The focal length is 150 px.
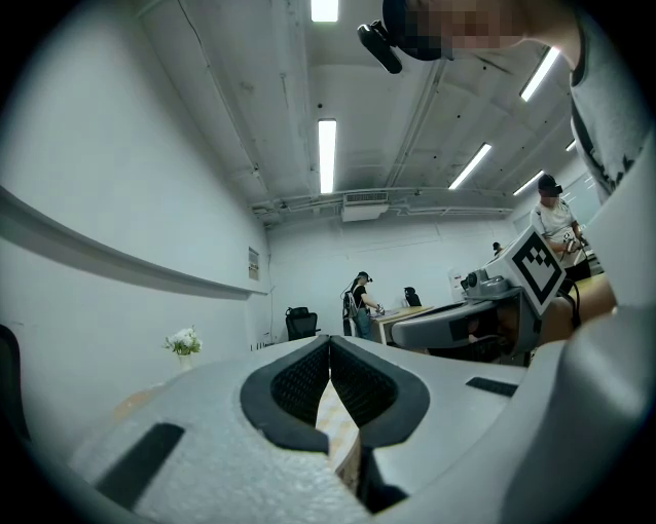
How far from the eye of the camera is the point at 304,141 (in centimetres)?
186.1

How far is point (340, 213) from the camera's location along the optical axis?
3.64 meters

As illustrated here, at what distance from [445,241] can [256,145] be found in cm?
474.3

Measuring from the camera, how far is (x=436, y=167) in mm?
3023

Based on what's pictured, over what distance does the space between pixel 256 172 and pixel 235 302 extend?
1914 millimetres

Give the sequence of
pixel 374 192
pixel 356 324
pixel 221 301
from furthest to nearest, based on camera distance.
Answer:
pixel 374 192 > pixel 356 324 > pixel 221 301

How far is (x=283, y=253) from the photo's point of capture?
344.3 cm

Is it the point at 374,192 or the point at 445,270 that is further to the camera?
the point at 445,270

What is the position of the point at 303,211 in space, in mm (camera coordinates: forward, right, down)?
(3731, -605, -1277)

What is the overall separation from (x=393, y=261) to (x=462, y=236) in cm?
251.3

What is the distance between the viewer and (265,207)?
288.4 cm

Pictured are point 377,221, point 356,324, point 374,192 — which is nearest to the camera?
point 356,324

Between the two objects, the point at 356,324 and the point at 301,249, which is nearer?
the point at 356,324

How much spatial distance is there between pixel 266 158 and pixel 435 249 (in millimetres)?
4225

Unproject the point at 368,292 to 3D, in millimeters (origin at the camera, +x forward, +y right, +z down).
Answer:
(3230, 872, 654)

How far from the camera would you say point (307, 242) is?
3.52 metres

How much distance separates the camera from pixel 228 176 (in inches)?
73.95

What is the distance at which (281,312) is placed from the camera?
3.07 m

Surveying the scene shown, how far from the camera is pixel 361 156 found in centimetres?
251.9

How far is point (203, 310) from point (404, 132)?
3.90 meters

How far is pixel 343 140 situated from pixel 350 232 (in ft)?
6.49

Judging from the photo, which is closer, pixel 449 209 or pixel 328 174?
pixel 328 174

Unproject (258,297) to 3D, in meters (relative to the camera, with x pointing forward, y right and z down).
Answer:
(2.741, -1.308, 0.673)
